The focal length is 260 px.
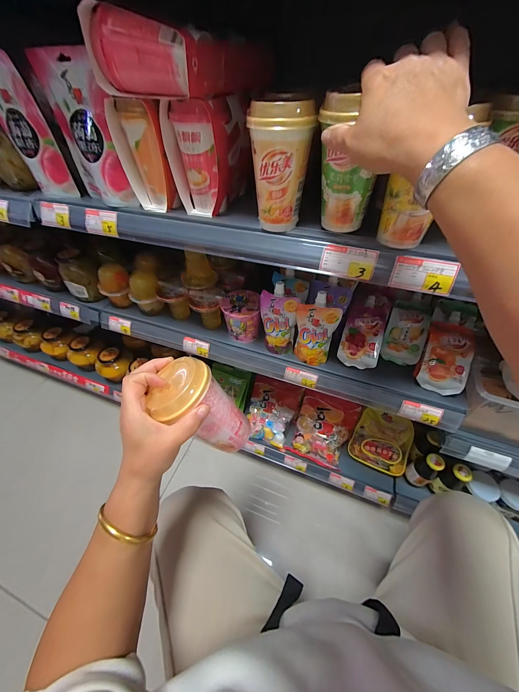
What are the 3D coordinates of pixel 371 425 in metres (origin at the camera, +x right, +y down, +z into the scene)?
(0.342, 0.243, 0.800)

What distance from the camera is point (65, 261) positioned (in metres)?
0.71

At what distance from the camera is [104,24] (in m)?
0.31

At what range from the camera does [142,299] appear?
2.193 ft

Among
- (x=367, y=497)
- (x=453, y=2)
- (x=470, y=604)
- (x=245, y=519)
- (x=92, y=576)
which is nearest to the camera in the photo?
(x=92, y=576)

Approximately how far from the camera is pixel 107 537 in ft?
0.88

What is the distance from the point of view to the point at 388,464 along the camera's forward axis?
2.512ft

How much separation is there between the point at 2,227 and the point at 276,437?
3.516ft

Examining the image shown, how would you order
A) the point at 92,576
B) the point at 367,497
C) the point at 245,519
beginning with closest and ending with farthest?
the point at 92,576 < the point at 367,497 < the point at 245,519

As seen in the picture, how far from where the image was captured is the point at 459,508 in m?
0.45

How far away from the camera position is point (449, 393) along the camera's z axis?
1.693 ft

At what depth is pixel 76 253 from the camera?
724 millimetres

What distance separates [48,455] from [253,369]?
1.69m

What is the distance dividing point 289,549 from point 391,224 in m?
0.97

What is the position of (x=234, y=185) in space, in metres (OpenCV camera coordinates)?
(-0.044, -0.280, 0.456)

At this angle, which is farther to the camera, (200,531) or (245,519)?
(245,519)

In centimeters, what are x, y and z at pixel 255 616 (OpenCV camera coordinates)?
(-0.6, 41.0, 39.6)

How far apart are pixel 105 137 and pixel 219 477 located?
1003 mm

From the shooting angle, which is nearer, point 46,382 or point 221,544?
point 221,544

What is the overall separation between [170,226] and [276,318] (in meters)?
0.26

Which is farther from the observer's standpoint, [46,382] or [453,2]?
[46,382]

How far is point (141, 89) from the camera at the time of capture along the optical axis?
1.117ft

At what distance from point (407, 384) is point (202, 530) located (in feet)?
1.57
